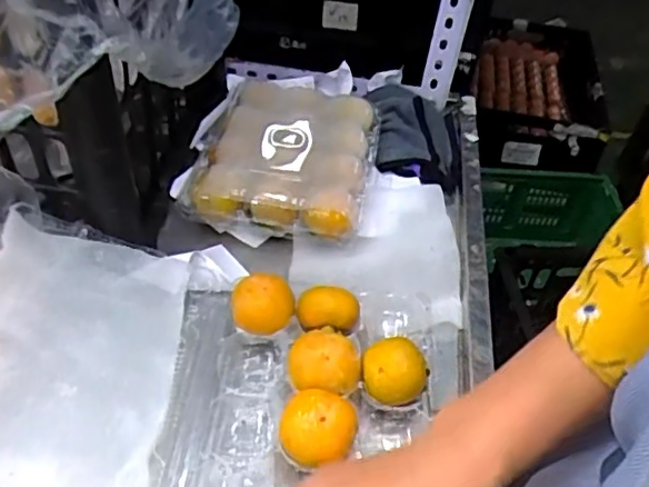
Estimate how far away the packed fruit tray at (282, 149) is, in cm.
66.3
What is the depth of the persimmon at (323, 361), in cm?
49.2
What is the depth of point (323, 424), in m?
0.431
